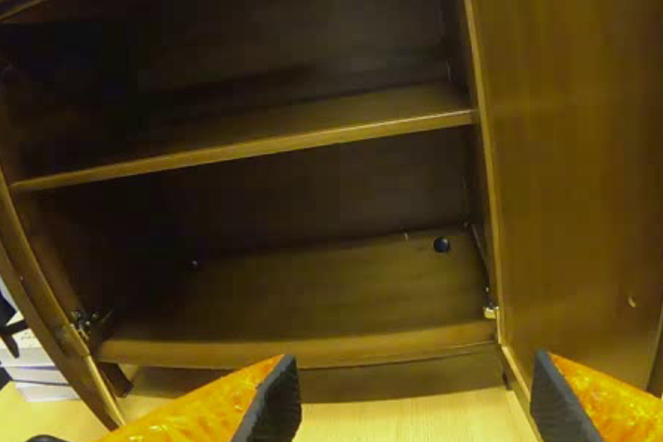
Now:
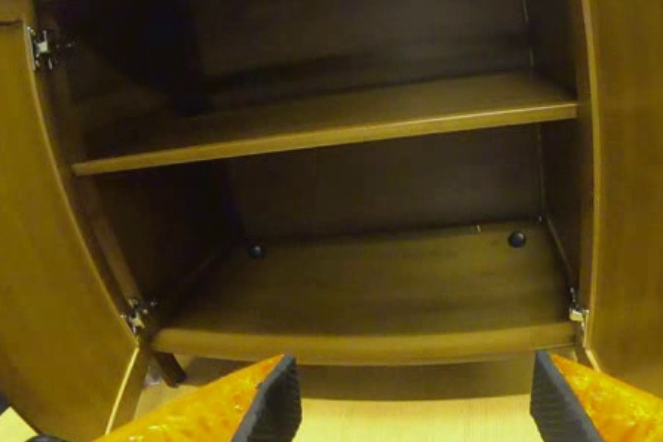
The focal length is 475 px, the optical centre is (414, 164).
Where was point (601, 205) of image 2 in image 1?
[501, 206]
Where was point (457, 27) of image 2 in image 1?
[376, 41]
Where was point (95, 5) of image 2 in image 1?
[31, 29]
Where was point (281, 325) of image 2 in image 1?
[219, 333]
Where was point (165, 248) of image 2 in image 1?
[106, 262]
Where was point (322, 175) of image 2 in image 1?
[253, 188]
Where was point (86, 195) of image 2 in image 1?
[27, 212]
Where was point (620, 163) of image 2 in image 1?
[510, 165]
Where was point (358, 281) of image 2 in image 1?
[289, 289]
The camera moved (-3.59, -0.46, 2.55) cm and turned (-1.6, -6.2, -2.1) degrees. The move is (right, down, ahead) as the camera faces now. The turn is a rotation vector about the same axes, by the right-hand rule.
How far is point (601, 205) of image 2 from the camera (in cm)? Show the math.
Match in image 1: (501, 206)
Lens distortion: too large to triangulate
Depth by eye ≈ 36.4 cm
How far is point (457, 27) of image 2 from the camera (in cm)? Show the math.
Match in image 1: (376, 41)
Lens distortion: too large to triangulate
Depth by eye ≈ 65.1 cm
